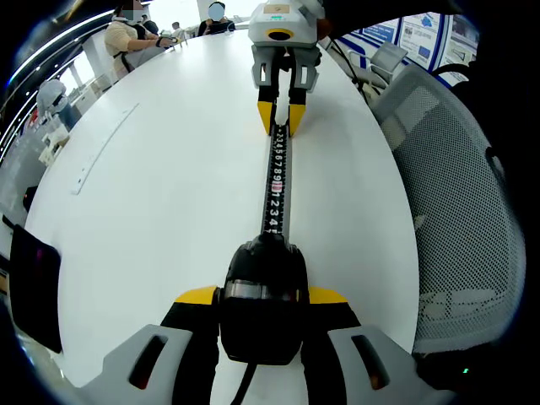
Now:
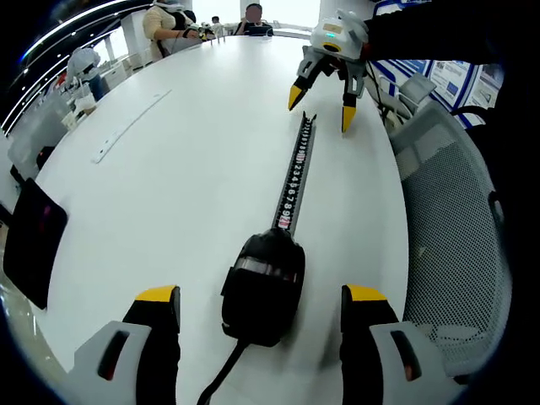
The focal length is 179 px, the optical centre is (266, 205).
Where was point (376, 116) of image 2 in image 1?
[353, 90]
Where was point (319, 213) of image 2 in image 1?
[311, 203]
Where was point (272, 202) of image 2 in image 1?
[257, 200]
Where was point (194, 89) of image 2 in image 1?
[161, 99]
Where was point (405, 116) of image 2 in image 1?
[381, 86]
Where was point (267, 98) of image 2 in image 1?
[236, 92]
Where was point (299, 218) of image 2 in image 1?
[291, 216]
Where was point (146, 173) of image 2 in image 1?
[124, 196]
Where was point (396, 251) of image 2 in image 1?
[400, 229]
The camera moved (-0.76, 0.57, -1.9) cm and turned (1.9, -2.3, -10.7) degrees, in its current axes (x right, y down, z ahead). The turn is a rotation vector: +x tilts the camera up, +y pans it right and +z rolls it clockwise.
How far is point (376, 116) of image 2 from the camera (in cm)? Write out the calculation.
In image 1: (353, 90)
Lens distortion: too large to triangulate
Estimated depth ≈ 34.9 cm
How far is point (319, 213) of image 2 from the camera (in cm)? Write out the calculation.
In image 1: (311, 203)
Lens distortion: small
Corrected for the turn = (311, 203) rotated by (-1.9, 2.3, 10.7) degrees = (318, 218)
Disparity in y = 218 - 213 = 5 px, too small to triangulate
Estimated depth ≈ 21.4 cm
